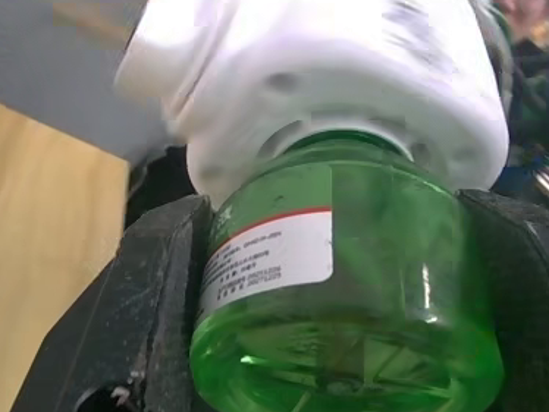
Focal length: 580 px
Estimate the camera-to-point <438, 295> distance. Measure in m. 0.073 m
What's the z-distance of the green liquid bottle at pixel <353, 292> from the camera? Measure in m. 0.070 m
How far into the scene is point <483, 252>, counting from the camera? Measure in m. 0.084 m
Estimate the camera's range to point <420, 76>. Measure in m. 0.091 m
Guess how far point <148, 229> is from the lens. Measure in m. 0.080 m
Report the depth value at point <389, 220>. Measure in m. 0.076 m
